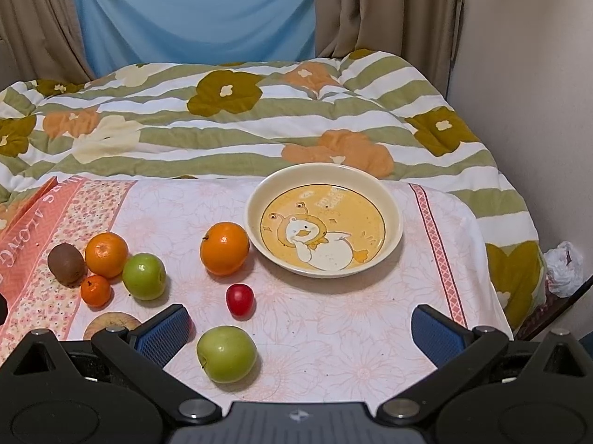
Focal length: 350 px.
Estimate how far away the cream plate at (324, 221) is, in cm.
43.5
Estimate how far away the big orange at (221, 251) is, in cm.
40.2
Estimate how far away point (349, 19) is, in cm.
114.9
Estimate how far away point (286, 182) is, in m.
0.49
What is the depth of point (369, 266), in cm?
37.1
